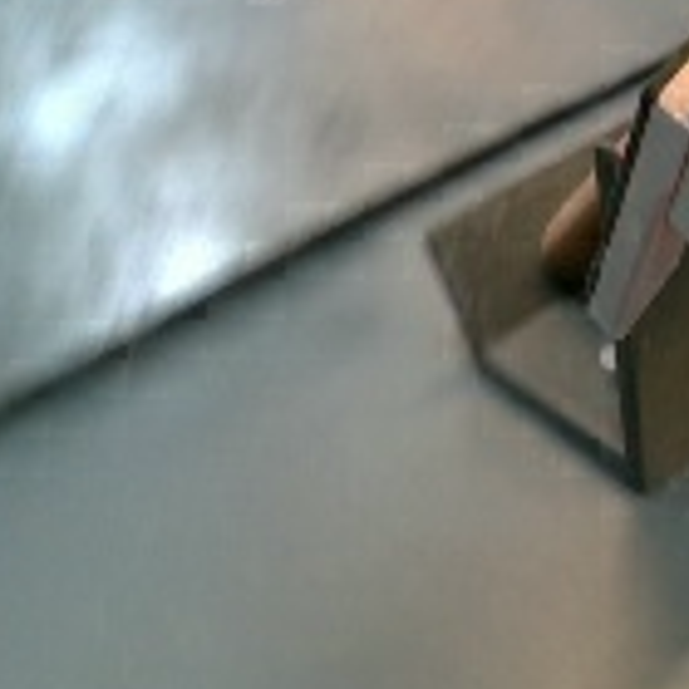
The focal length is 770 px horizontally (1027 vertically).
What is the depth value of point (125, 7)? It's 43.1 cm away.
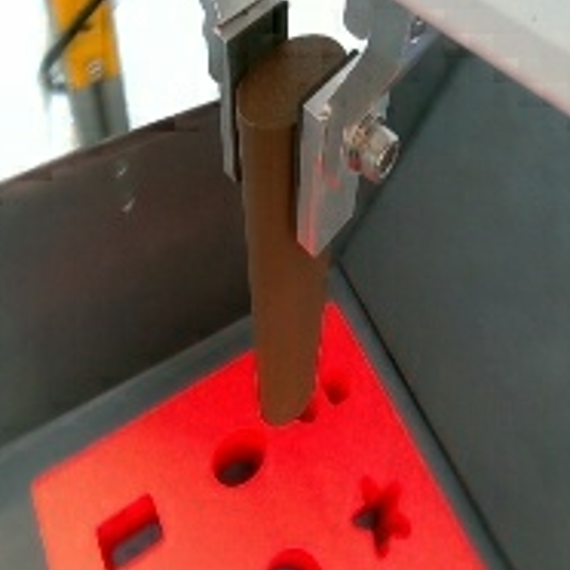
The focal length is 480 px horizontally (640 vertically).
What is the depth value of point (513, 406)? It's 35.6 cm away.
